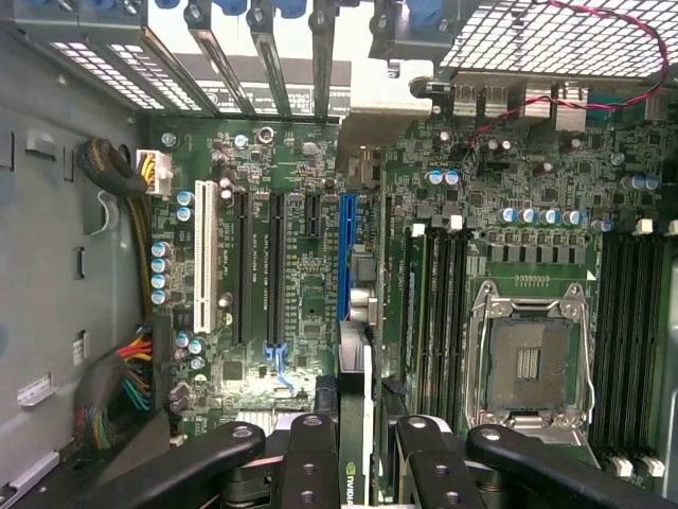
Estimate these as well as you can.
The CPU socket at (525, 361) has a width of eight centimetres.
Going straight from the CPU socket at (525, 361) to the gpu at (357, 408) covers seventeen centimetres.
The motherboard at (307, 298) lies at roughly twenty-five centimetres from the camera.
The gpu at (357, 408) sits thirteen centimetres from the camera.
